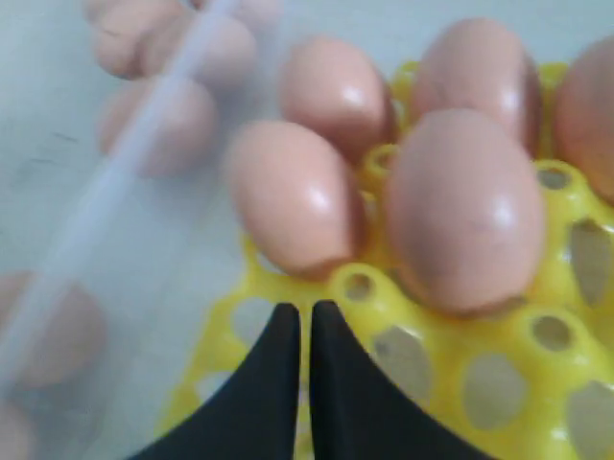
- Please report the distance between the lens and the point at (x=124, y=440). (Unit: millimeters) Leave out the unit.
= 180
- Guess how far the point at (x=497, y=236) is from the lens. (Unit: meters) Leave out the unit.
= 0.119
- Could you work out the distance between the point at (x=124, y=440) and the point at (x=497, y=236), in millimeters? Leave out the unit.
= 154
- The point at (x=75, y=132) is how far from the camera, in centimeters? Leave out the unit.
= 29.4
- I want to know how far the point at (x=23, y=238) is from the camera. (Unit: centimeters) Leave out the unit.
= 25.5
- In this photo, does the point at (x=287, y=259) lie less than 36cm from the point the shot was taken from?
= yes
